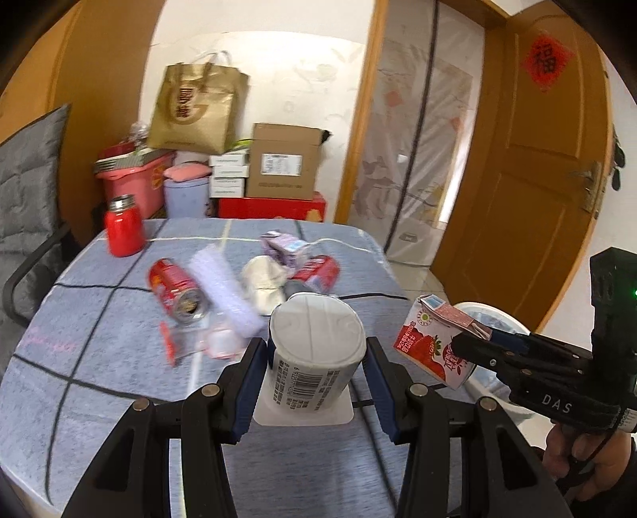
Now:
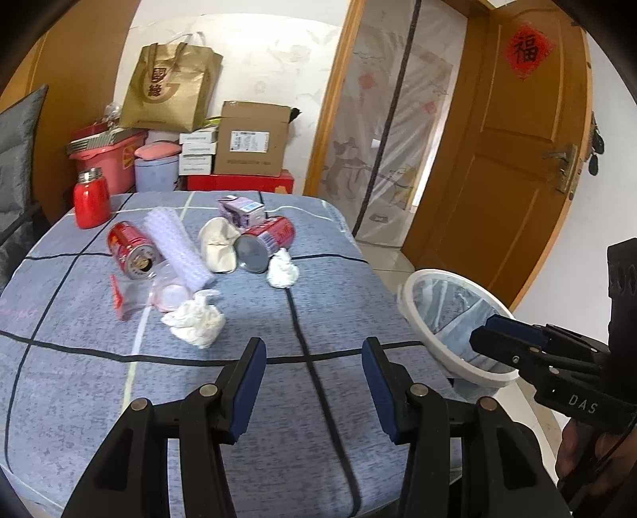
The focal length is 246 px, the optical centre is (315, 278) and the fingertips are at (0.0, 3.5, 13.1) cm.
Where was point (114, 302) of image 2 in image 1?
[162, 346]
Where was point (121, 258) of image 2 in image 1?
[167, 300]
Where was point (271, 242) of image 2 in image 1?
[321, 287]
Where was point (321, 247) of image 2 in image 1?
[364, 285]
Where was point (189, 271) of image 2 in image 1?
[240, 319]
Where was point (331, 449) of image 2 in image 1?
[381, 486]
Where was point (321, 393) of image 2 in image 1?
[373, 436]
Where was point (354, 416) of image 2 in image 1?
[400, 456]
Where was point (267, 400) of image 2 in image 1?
[324, 445]
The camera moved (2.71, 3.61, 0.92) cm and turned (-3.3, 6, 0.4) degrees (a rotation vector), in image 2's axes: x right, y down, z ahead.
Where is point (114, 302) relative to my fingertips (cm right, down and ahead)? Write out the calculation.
Match in image 1: (162, 346)
Lens distortion: too large to triangulate
Depth by eye ~ 16.4 cm
Right of the camera ~ -18.0 cm
Down from the camera ~ 2.1 cm
From the fingertips = (right, down, depth) - fingertips = (-18.0, 2.1, 16.4) - (0.0, 3.5, 13.1) = (-18.0, -1.4, 3.3) cm
If I closed now, would that point be between the fingertips? no
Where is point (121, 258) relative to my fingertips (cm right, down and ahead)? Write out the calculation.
Match in image 1: (167, 300)
Lens distortion: too large to triangulate
Depth by eye ~ 20.7 cm
Right of the camera ~ -21.5 cm
Down from the camera ~ -2.3 cm
From the fingertips = (right, down, depth) - fingertips = (-21.5, -2.3, 20.7) - (0.0, 3.5, 13.1) = (-21.5, -5.8, 7.6) cm
If I closed now, would that point be between the fingertips? no
